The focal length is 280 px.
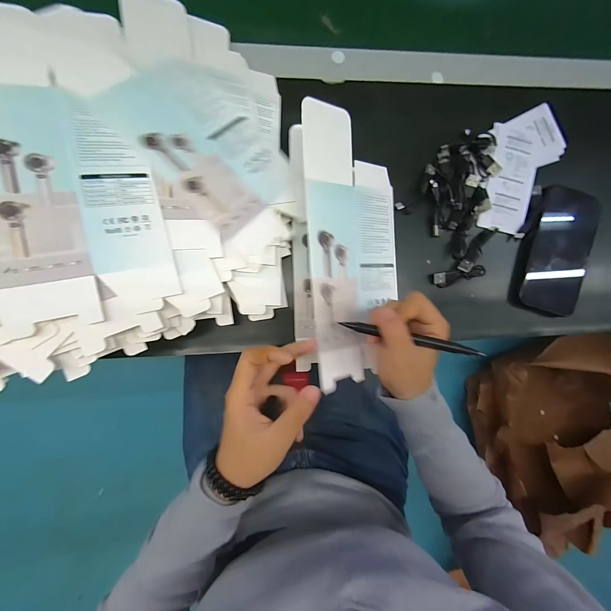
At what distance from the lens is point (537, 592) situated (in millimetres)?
219

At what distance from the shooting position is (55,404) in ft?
5.15

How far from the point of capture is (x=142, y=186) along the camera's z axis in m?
0.24

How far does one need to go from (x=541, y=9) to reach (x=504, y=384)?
1155 millimetres

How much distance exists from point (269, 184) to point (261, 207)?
2.7 cm

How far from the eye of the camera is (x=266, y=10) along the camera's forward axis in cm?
66.3

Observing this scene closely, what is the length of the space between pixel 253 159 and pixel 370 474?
457mm

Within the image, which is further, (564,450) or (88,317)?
(564,450)

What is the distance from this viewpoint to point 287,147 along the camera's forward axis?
1.030 ft

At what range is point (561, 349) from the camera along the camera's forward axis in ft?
3.68

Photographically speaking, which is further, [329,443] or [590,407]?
[590,407]

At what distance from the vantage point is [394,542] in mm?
248

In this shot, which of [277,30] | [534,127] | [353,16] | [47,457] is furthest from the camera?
[47,457]

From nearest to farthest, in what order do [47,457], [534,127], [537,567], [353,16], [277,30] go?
1. [537,567]
2. [534,127]
3. [277,30]
4. [353,16]
5. [47,457]

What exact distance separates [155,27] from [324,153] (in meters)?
0.21

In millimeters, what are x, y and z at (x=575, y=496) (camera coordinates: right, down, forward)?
(923, 653, 963)

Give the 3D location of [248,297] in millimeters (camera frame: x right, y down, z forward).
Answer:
(-56, -8, 278)

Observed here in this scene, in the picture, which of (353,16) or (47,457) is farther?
(47,457)

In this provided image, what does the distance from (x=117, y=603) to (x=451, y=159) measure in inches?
21.86

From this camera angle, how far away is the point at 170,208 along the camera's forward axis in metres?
0.25

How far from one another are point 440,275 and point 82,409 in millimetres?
2079

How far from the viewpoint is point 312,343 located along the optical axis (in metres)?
0.26

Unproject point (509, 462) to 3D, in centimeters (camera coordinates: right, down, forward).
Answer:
(70.8, 54.4, 98.0)
